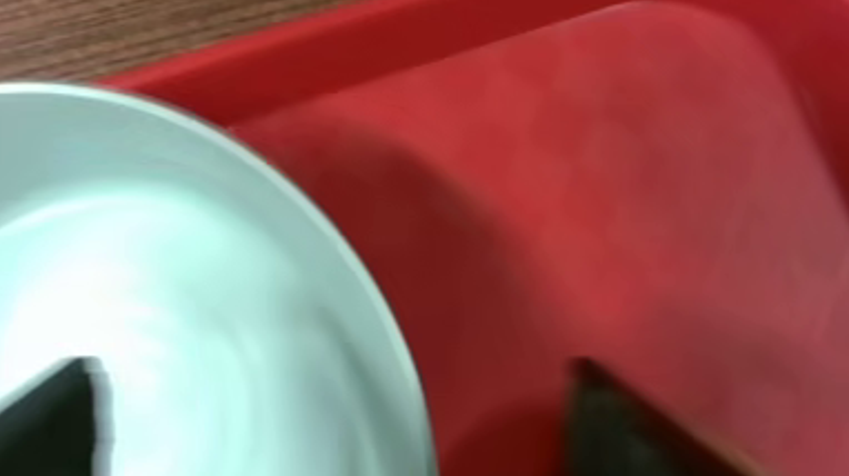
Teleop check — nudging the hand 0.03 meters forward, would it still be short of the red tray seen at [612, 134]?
yes

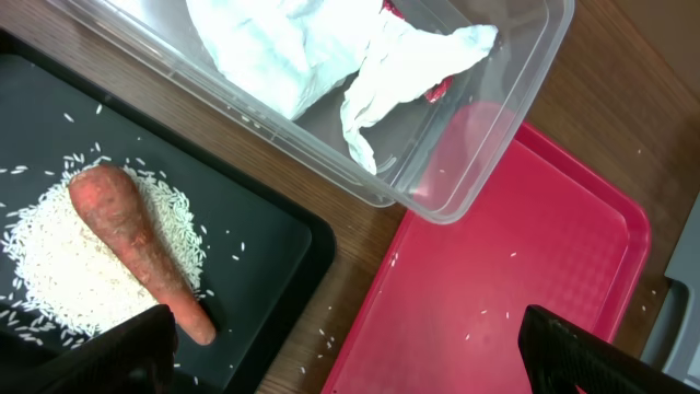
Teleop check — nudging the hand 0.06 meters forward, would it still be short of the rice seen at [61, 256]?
yes

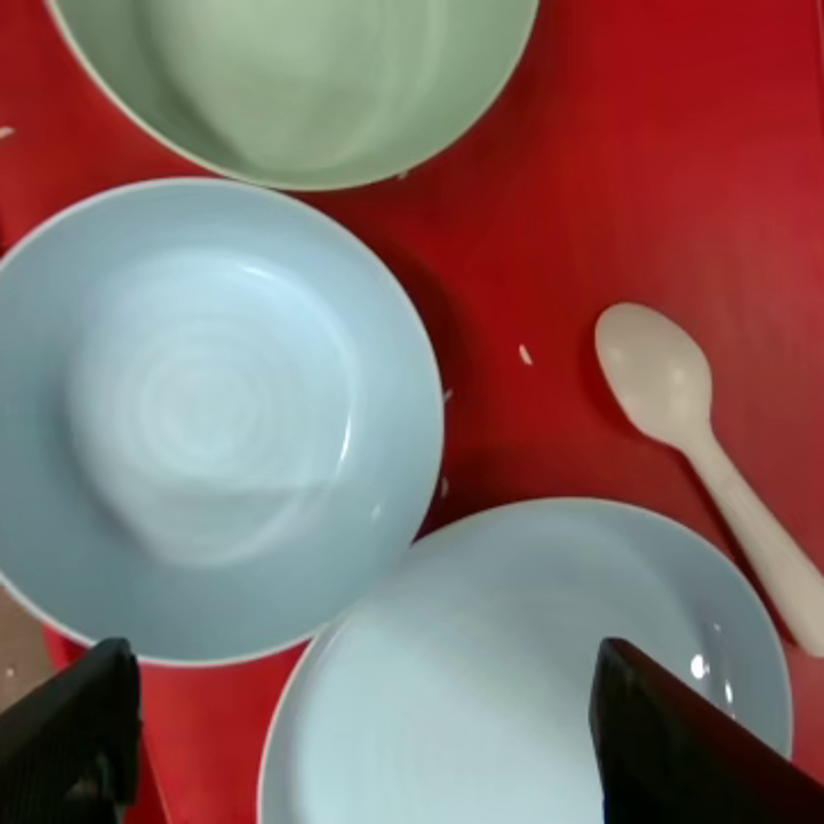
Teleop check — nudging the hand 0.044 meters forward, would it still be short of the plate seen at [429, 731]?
yes

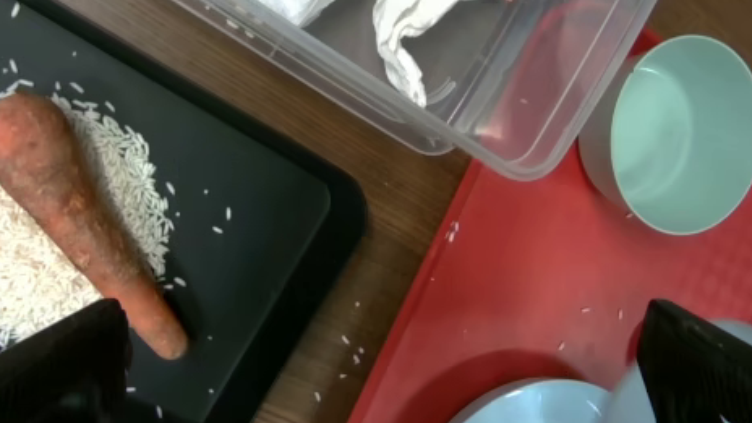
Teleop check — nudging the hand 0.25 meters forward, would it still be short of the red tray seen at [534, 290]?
no

